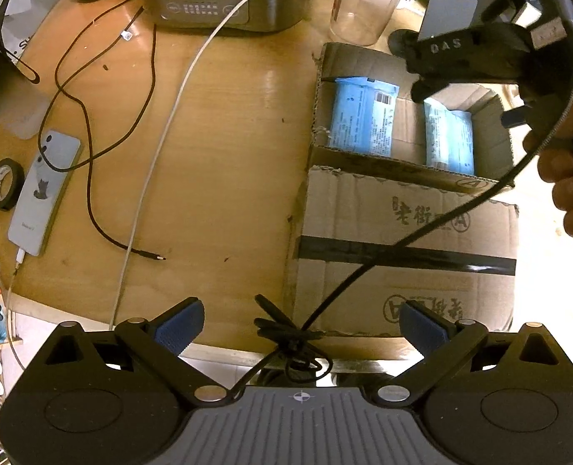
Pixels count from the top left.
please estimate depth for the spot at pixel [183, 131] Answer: 0.334 metres, roughly.
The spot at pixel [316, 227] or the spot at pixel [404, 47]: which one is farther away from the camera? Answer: That's the spot at pixel [404, 47].
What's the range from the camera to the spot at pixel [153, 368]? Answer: Approximately 0.068 metres.
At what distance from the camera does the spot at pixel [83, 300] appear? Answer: It's roughly 0.299 metres from the lens.
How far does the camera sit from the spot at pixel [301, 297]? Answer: About 0.232 metres from the camera.
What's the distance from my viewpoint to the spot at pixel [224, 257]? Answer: Its depth is about 0.319 metres.
